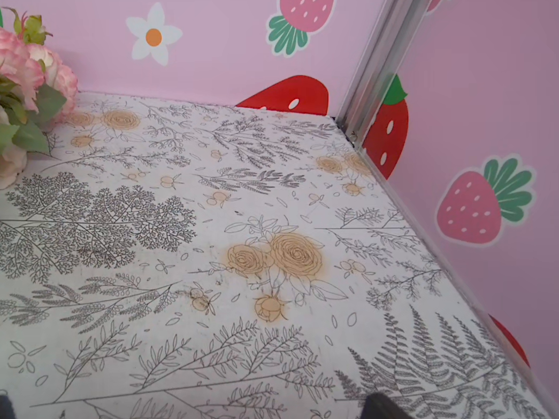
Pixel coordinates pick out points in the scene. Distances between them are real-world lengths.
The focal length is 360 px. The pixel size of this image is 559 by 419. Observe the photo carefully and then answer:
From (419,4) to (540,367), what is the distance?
0.34 meters

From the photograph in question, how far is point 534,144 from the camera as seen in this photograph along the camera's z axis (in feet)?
1.13

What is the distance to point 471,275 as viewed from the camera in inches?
14.92

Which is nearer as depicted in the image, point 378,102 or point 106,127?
point 106,127

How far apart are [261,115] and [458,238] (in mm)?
235

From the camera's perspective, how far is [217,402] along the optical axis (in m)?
0.18

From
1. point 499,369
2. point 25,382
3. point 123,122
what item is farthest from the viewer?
point 123,122

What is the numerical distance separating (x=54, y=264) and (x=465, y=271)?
1.175 feet

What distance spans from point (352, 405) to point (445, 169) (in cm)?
27.7

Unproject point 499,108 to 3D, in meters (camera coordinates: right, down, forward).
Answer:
(0.183, -0.082, 0.373)

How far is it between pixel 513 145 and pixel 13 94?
399 mm

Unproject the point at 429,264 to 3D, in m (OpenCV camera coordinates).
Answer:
(0.114, 0.042, 0.329)

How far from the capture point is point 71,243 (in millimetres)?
222

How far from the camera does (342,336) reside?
24.4 centimetres

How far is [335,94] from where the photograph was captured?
51.0 cm

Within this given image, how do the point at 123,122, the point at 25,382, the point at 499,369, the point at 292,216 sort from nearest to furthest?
the point at 25,382, the point at 499,369, the point at 292,216, the point at 123,122

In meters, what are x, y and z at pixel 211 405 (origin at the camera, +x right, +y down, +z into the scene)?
(-0.036, 0.095, 0.182)

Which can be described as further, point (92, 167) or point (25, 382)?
point (92, 167)

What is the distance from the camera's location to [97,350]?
0.585ft

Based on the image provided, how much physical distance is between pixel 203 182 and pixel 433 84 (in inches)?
10.87

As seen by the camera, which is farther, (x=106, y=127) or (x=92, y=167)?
(x=106, y=127)

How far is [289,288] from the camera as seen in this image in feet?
0.85

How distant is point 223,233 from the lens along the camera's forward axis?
0.28m
